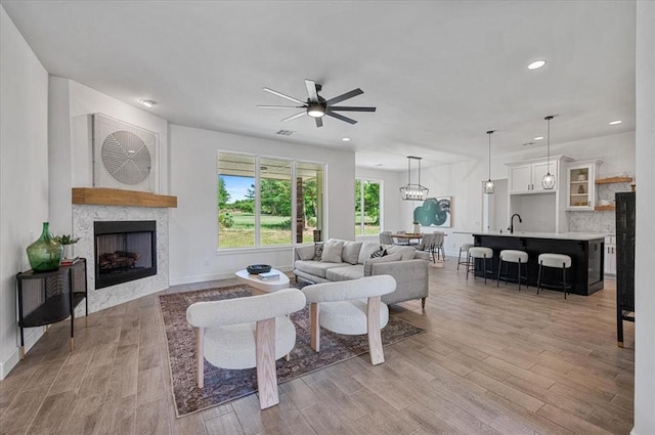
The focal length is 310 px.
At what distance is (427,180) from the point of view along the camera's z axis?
10.4 m

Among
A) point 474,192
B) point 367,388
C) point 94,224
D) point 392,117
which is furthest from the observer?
point 474,192

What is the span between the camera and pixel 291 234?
7.19 meters

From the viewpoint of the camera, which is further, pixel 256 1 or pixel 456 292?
pixel 456 292

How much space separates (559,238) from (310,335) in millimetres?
4568

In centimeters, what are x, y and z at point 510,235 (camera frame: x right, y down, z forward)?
(342, 35, 571)

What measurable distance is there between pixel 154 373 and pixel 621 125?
8.05 meters

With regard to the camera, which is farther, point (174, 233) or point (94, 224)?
point (174, 233)

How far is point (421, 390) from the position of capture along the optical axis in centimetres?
228

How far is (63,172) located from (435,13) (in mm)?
4541

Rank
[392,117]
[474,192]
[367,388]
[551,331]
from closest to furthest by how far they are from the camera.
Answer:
[367,388] < [551,331] < [392,117] < [474,192]

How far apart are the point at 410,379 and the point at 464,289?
342 cm

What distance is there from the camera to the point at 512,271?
581cm

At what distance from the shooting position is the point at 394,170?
11.2 m

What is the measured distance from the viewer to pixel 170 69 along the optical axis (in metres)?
3.48

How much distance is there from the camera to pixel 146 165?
497cm

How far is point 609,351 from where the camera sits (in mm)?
2914

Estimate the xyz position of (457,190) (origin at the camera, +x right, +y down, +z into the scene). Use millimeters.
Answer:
(4033, -822, 9430)

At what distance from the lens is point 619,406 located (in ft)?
6.82

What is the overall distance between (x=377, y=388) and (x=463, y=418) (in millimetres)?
602

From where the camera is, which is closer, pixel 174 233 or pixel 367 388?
pixel 367 388

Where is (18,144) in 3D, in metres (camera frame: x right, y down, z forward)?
(-2.92, -0.69, 2.88)

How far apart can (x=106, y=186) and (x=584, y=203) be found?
8813 millimetres
